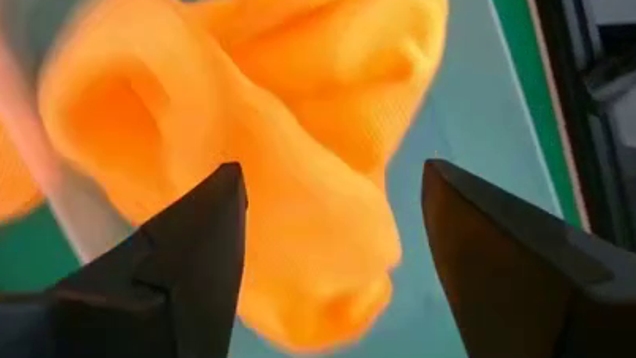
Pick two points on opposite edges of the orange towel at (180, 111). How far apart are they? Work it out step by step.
Actual size ≈ 12.9 cm
Edges: (40, 82), (390, 155)
Size in the image = √((390 − 40)² + (155 − 82)²) = 358 px
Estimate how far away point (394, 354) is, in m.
0.282
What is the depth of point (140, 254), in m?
0.067
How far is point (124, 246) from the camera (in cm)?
7.0
